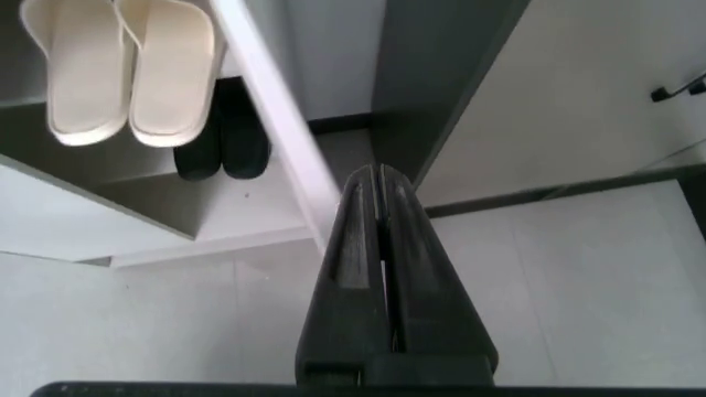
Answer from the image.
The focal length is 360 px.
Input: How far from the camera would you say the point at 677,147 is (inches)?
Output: 27.6 in
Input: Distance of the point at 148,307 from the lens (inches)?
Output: 37.0 in
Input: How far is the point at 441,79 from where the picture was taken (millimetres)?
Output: 422 mm
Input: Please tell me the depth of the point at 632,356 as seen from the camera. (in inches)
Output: 36.6 in
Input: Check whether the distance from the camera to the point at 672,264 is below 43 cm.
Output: no
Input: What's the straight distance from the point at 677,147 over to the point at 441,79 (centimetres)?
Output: 60.7 cm
